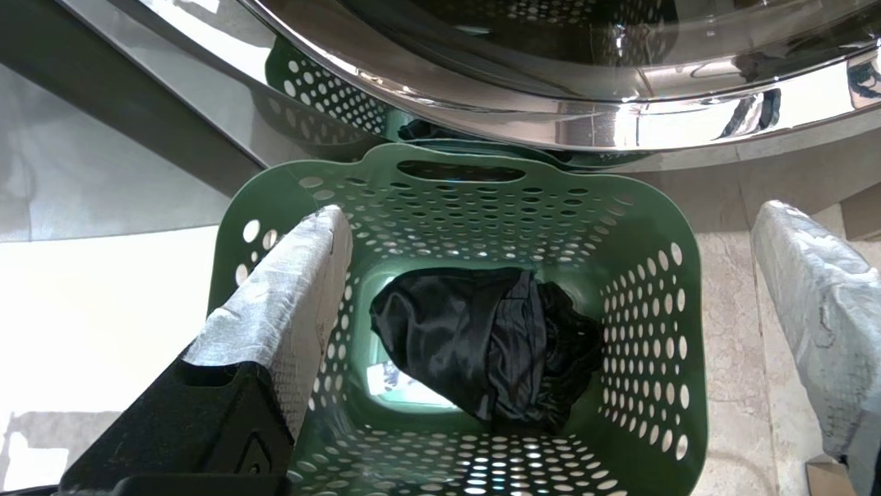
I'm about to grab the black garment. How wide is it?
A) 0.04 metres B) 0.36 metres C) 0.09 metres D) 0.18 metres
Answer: D
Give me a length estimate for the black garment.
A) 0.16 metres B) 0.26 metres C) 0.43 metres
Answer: B
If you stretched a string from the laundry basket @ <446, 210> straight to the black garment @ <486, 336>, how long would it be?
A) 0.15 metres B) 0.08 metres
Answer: A
